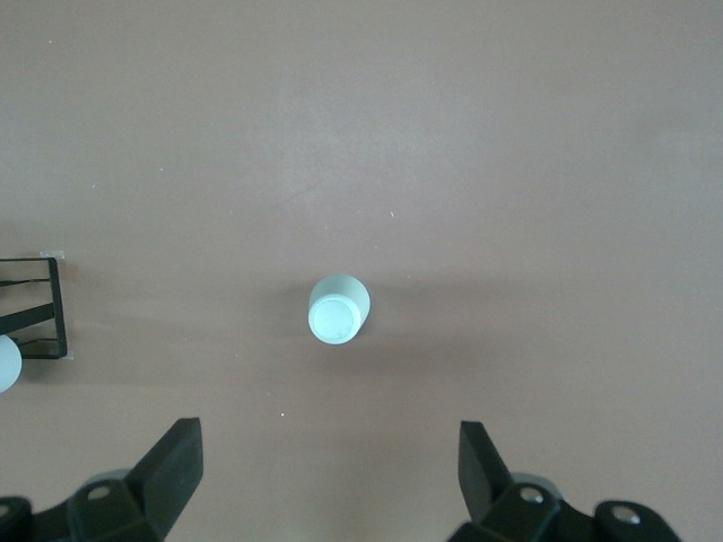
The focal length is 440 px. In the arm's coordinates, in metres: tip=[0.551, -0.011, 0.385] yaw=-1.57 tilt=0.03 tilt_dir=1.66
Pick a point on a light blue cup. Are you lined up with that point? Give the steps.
Light blue cup: at (340, 302)
Spot straight below the gripper: (360, 286)
Offset right in the picture ≈ -0.019 m
Offset up in the picture ≈ -0.007 m
Picture right, in the arm's axes = (cos(yaw), sin(yaw)) = (cos(-1.57), sin(-1.57)) = (0.001, -1.000)
Picture up, in the arm's axes = (-sin(yaw), cos(yaw)) = (1.000, 0.001)
Move = offset right × picture right + offset up × picture up = -0.019 × (0.001, -1.000) + (-0.007) × (1.000, 0.001) = (-0.007, 0.019) m
New position = tip + move = (0.551, -0.011) + (-0.007, 0.019) = (0.544, 0.008) m
Length of the move = √((-0.007)² + 0.019²) = 0.02025 m
Lined up (within 0.02 m)? 0.02025 ≥ 0.02, so no
